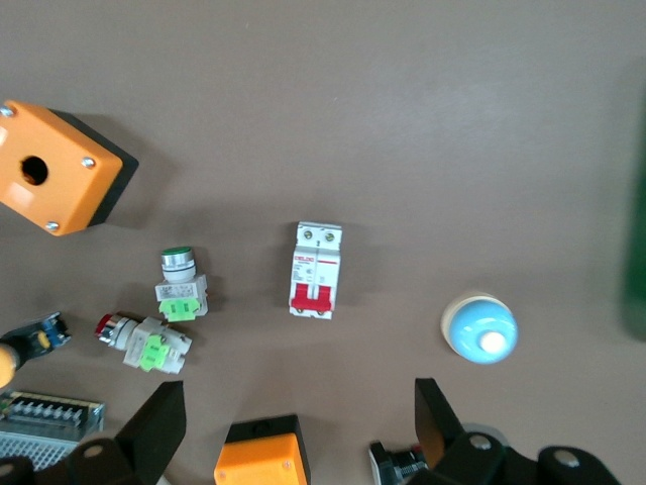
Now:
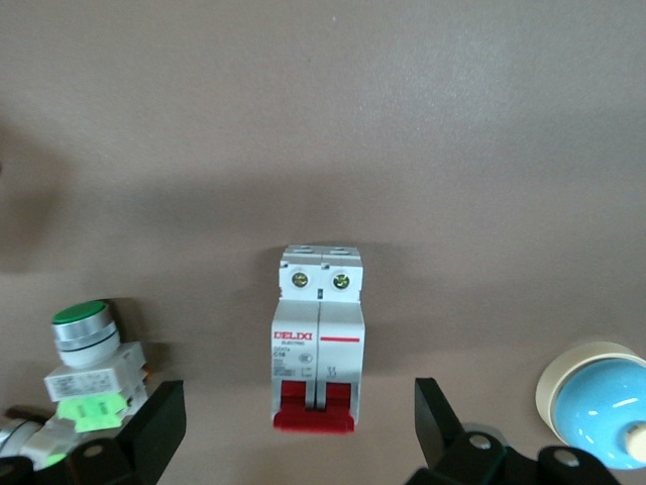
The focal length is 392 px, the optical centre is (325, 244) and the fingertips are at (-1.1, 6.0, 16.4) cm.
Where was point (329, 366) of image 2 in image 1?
[321, 276]
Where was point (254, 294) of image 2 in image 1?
[277, 249]
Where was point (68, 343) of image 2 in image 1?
[169, 266]
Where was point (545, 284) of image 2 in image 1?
[449, 254]
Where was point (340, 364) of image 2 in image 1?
[326, 275]
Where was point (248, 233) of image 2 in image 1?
[277, 214]
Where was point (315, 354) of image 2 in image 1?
[314, 269]
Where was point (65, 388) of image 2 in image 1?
[166, 293]
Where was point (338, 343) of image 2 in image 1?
[326, 264]
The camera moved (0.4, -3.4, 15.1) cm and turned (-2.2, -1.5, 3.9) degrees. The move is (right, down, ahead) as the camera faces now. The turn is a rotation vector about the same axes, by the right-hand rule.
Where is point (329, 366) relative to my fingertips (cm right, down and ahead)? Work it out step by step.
In image 1: (321, 276)
Lens distortion: small
With the camera's turn undone = (321, 276) rotated by (2.2, 1.5, -3.9) degrees = (333, 261)
Disparity in y = 261 - 366 = -105 px
Pixels from centre = 261 - 244 = 17 px
Depth = (focal length * move down - pixels from centre * move ahead) / disparity = (392 * (-3.4) - 17 * 15.1) / (-105) = (-1332.8 - 256.7) / (-105) = -1589.5 / (-105) = 15.1 cm
Right of the camera = (x - centre x) * depth / focal length = (329 - 325) * 15.1 / 392 = 0.2 cm
Down from the camera = (y - centre y) * depth / focal length = (366 - 244) * 15.1 / 392 = 4.7 cm
From the fingertips = (right, down, depth) - fingertips = (0.2, 4.7, 15.1) - (-1.1, 6.0, 16.4) = (1.3, -1.3, -1.3) cm
If I closed now, would that point be between the fingertips? maybe
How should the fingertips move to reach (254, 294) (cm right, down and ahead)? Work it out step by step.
In image 1: (277, 249)
Lens distortion: small
With the camera's turn undone = (277, 249) rotated by (2.2, 1.5, -3.9) degrees = (287, 237)
Disparity in y = 237 - 294 = -57 px
Pixels from centre = 237 - 244 = -7 px
Depth = (focal length * move down - pixels from centre * move ahead) / disparity = (392 * (-3.4) - (-7) * 15.1) / (-57) = (-1332.8 - (-105.7)) / (-57) = -1227.1 / (-57) = 21.5 cm
Right of the camera = (x - centre x) * depth / focal length = (254 - 325) * 21.5 / 392 = -3.9 cm
Down from the camera = (y - centre y) * depth / focal length = (294 - 244) * 21.5 / 392 = 2.7 cm
From the fingertips = (right, down, depth) - fingertips = (-3.9, 2.7, 21.5) - (-1.1, 6.0, 16.4) = (-2.8, -3.3, 5.1) cm
If I closed now, would that point be between the fingertips? no
